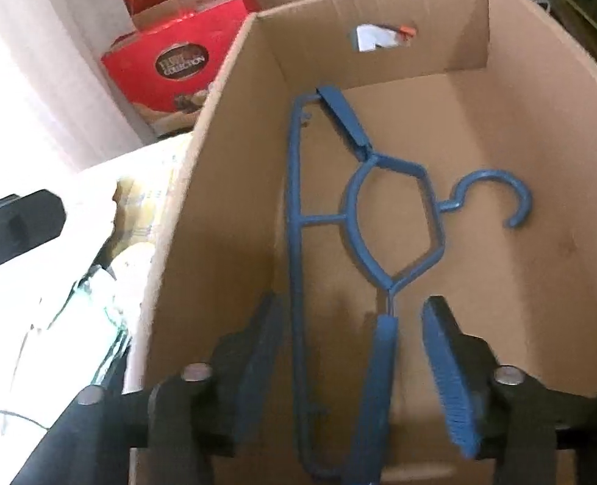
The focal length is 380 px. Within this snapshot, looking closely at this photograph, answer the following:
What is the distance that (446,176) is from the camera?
0.27 m

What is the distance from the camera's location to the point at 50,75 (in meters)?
0.47

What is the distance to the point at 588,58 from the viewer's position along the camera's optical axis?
0.15 meters

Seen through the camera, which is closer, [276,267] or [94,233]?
[276,267]

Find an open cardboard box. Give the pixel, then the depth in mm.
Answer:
(574, 104), 170 mm

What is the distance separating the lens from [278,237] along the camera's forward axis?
11.18 inches

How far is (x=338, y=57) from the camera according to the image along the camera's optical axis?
13.35 inches

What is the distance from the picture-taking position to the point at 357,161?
306 millimetres

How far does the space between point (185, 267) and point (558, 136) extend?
9.65 inches

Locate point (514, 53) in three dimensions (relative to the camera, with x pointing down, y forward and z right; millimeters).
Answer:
(-156, 246, 177)

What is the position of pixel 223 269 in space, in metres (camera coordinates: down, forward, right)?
(0.016, 0.208, -0.042)

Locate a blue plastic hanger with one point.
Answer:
[343, 120]

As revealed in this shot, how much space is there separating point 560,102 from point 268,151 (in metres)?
0.22

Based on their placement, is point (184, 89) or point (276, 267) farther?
point (184, 89)

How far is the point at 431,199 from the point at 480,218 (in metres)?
0.04

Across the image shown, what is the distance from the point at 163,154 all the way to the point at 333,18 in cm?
24.5

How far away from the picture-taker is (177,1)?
596 millimetres

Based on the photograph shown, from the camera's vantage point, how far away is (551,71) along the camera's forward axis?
0.616ft

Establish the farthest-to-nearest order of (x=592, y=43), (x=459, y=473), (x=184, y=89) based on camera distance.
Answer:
(x=184, y=89)
(x=592, y=43)
(x=459, y=473)
